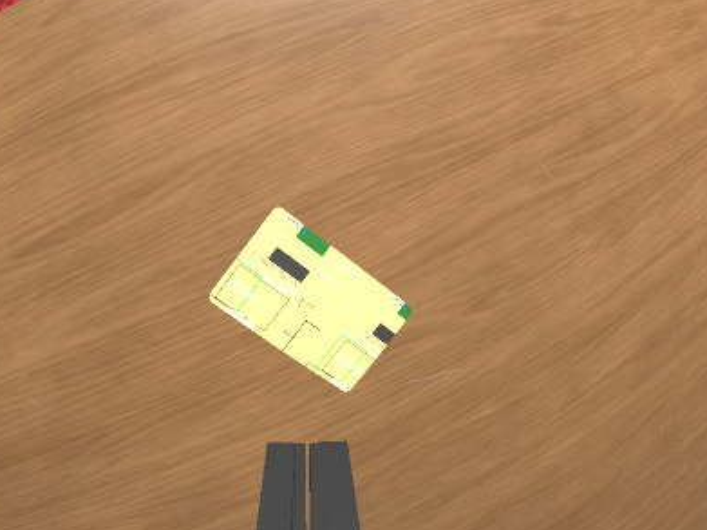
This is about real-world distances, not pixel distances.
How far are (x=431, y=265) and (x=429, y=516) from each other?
15.9 cm

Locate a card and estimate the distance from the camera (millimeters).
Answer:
[310,301], 236 millimeters

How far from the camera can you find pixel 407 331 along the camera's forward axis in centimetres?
25.3

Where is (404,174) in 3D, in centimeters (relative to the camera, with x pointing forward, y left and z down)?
(23.7, -2.4, -4.3)

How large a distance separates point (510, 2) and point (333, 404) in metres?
0.230

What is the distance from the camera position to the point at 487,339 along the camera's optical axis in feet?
0.876

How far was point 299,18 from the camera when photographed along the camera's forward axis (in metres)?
0.210

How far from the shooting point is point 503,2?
0.233 meters

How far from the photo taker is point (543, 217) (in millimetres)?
262

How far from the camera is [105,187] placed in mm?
203

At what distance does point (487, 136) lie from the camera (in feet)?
0.801

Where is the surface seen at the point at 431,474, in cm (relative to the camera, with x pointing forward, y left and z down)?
(27.7, -4.8, 12.3)

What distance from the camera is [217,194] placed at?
216 mm
